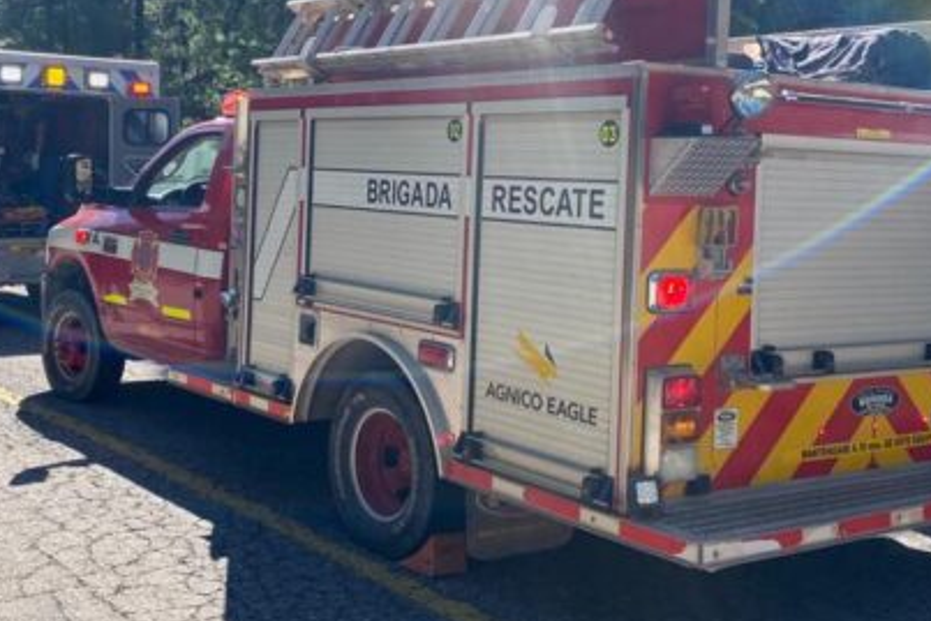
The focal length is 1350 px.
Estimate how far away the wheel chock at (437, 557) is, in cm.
580.1
